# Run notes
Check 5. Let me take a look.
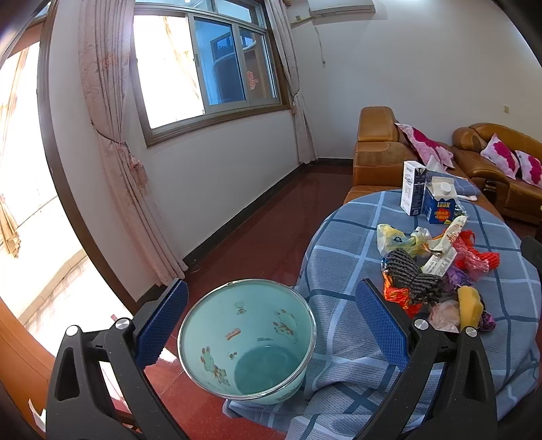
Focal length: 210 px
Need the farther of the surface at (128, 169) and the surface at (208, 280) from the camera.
The surface at (208, 280).
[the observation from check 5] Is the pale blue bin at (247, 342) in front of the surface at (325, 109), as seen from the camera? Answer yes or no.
Yes
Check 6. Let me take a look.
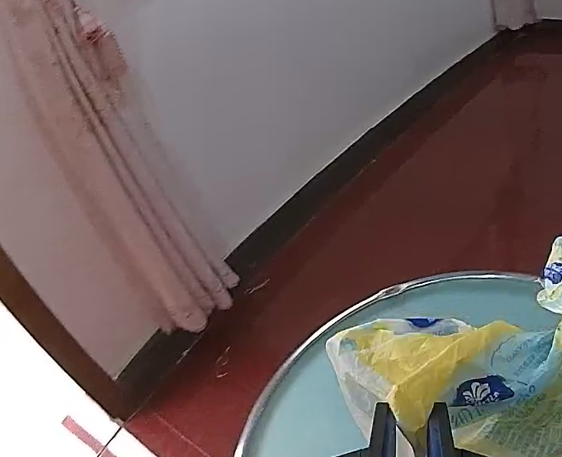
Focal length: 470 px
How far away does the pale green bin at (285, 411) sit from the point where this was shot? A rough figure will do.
Maybe 24 cm.
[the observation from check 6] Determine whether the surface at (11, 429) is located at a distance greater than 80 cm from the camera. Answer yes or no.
Yes
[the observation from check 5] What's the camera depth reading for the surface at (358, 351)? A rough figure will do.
It's about 21 cm away.
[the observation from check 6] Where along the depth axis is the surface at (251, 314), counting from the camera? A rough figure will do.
Looks like 127 cm.
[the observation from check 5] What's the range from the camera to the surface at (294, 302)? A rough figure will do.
Close to 34 cm.
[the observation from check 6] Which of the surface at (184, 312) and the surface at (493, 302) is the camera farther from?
The surface at (184, 312) lies farther out.
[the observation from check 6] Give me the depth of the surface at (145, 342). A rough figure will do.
Roughly 114 cm from the viewpoint.
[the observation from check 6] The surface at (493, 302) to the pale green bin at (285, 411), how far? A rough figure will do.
13 cm or so.
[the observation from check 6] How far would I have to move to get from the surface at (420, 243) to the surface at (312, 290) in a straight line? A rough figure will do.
Roughly 32 cm in a straight line.
